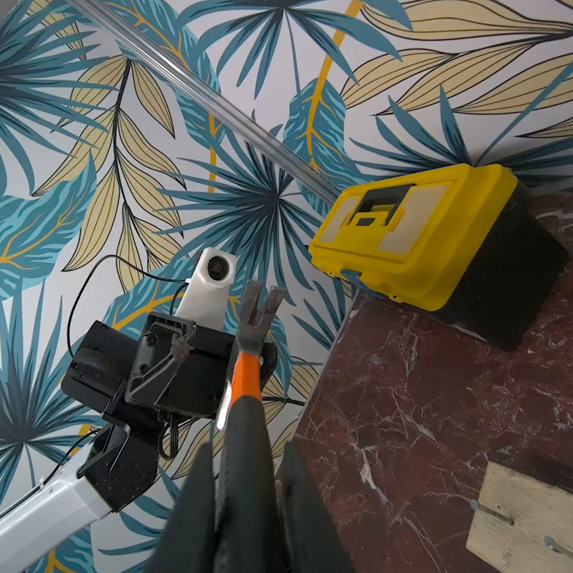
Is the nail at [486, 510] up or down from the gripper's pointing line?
You'd move down.
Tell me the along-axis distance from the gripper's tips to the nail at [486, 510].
Roughly 136 millimetres.
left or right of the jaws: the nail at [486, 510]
The answer is right.
